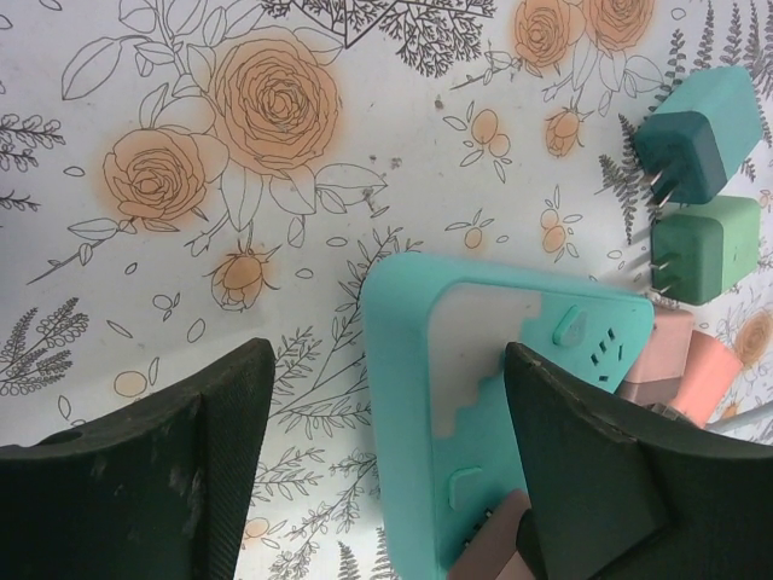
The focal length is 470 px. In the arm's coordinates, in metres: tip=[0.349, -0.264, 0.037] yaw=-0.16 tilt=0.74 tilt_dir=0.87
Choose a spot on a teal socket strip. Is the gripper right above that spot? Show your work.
Teal socket strip: at (484, 364)
Spot straight below the gripper: (385, 350)
Error right in the image ≈ 0.027 m
Error up in the image ≈ -0.004 m
Image right, in the arm's axes = (cos(yaw), sin(yaw)) = (cos(-0.16), sin(-0.16)) = (0.987, -0.159)
Image up, in the arm's axes = (-sin(yaw), cos(yaw)) = (0.159, 0.987)
Move = error right · image right + error up · image up = 0.027 · (0.987, -0.159) + (-0.004) · (0.159, 0.987) = (0.026, -0.008) m
Target = tip + move = (0.349, -0.264) + (0.026, -0.008) = (0.375, -0.272) m
Length of the move = √(0.026² + (-0.008)²) = 0.027 m
Lined up (within 0.02 m)? 0.027 ≥ 0.02, so no
